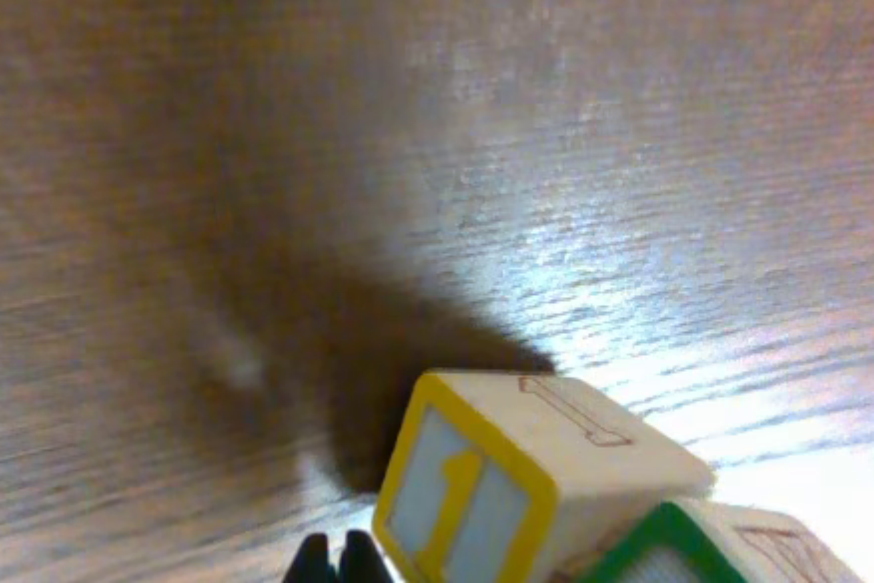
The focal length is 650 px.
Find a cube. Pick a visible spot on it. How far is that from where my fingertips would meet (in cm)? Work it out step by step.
Where the fingertips would meet: at (337, 566), depth ≈ 9.5 cm
Cube: at (529, 466), depth ≈ 7.5 cm
Ahead = object depth - fingertip depth = 7.5 - 9.5 = -2.0 cm
Right of the fingertips ≈ 2.3 cm
Down from the fingertips ≈ -1.9 cm
Straight-line distance = √(ahead² + right² + down²) = √((-2.0)² + 2.3² + (-1.9)²) = 3.6 cm
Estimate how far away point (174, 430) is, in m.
0.089
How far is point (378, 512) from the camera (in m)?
0.099
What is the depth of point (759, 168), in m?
0.107
